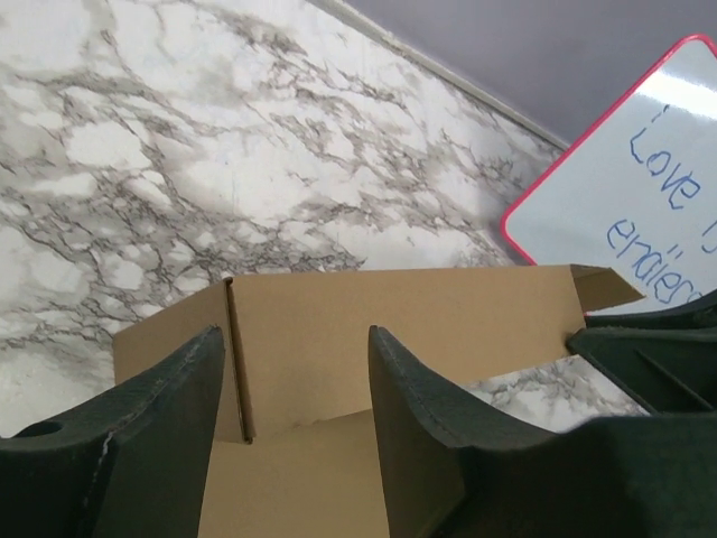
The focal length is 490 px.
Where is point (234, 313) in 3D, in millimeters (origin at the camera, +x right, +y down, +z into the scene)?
(-46, 16, 176)

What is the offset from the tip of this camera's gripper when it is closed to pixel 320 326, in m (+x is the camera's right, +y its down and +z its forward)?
(0.004, 0.003, 0.049)

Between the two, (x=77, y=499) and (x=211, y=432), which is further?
(x=211, y=432)

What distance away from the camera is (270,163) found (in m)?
0.44

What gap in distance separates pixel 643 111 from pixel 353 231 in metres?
0.37

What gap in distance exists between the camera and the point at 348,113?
52.1 cm

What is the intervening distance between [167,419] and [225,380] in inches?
3.59

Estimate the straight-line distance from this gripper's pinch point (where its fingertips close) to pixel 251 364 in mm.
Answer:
35

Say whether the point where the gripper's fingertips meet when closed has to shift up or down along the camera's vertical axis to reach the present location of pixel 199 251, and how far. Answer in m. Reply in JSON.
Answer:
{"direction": "up", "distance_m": 0.034}

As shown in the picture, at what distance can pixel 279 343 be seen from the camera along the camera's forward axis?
0.18 metres

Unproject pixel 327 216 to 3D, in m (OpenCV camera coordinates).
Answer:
(-0.030, -0.049, 0.464)

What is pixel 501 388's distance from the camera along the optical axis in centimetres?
56.3

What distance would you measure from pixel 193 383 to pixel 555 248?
1.960 ft

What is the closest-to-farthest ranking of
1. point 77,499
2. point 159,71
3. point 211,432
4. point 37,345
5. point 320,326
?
point 77,499, point 211,432, point 320,326, point 37,345, point 159,71

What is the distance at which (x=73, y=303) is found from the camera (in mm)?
301

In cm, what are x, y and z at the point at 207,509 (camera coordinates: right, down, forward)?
(-10.2, 16.3, 31.8)

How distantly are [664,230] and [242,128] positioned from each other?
0.54 meters

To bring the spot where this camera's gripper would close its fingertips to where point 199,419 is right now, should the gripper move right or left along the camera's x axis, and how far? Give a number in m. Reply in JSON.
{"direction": "left", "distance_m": 0.017}

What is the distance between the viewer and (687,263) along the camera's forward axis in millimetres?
661

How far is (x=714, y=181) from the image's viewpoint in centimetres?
62.3

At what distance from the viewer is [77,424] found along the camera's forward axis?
0.07 metres

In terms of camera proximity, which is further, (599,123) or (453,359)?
(599,123)

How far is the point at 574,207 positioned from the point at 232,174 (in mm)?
423

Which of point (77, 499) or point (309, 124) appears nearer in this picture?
point (77, 499)

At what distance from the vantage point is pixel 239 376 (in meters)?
0.17

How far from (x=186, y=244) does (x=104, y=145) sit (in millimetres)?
93

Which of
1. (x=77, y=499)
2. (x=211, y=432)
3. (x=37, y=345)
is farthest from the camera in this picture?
(x=37, y=345)
